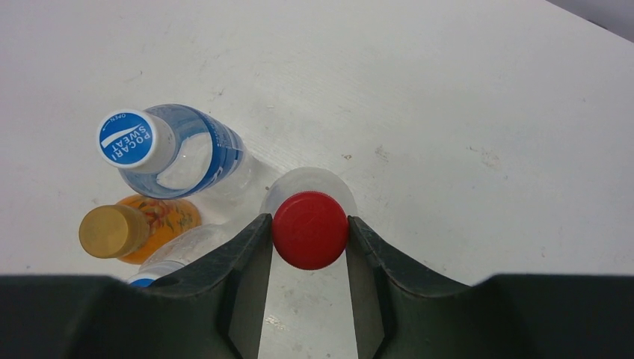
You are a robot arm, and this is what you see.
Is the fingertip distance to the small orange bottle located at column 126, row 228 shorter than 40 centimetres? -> Yes
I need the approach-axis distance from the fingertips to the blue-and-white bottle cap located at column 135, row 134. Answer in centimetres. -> ~3.1 centimetres
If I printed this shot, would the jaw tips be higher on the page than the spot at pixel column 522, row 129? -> No
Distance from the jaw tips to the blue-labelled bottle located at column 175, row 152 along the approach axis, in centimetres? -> ~4.0 centimetres
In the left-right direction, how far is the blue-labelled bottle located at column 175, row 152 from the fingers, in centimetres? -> 7.2 centimetres to the left
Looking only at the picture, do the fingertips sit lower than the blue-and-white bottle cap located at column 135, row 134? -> Yes
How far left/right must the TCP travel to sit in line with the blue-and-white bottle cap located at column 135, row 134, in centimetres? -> 8.1 centimetres to the left
